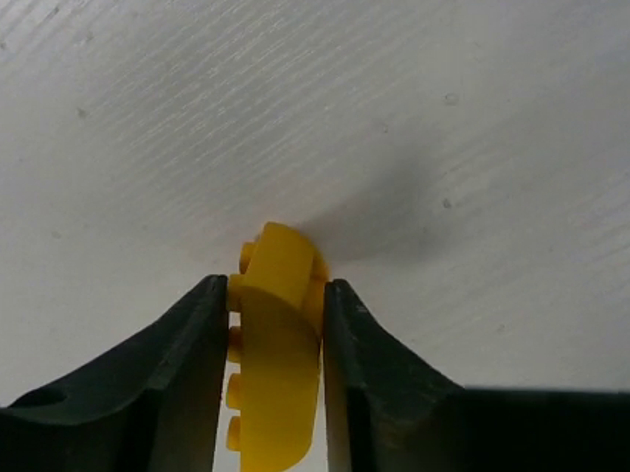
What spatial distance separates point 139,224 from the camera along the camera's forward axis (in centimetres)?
16.0

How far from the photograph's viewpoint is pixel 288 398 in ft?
0.458

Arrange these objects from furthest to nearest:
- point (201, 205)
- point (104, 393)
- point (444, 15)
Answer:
point (201, 205) → point (444, 15) → point (104, 393)

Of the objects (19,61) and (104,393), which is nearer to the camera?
(104,393)

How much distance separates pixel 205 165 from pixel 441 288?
7.2cm

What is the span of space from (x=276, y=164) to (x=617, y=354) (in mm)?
110

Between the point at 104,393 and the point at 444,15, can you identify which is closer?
the point at 104,393

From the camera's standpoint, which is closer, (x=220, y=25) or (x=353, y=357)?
(x=353, y=357)

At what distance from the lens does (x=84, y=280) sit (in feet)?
0.561

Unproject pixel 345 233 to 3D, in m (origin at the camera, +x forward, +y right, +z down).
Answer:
(0.155, 0.008, -0.001)

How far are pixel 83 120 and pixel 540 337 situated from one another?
138 millimetres

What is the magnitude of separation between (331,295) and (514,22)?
0.072 meters

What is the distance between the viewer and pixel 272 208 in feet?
0.504

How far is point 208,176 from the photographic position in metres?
0.151

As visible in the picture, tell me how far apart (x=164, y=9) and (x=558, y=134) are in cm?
9.7

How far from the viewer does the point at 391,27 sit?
12.9 cm

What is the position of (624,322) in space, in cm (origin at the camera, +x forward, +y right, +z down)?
(16.0, 8.5, 2.4)

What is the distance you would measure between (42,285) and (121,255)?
1.19 inches

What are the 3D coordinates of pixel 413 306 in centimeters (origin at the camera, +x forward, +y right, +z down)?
(16.4, 2.8, 2.0)

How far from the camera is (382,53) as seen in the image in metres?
0.132

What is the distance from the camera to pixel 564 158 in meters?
0.140

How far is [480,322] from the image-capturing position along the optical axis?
16.5cm

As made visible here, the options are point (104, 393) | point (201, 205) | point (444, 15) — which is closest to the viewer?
point (104, 393)
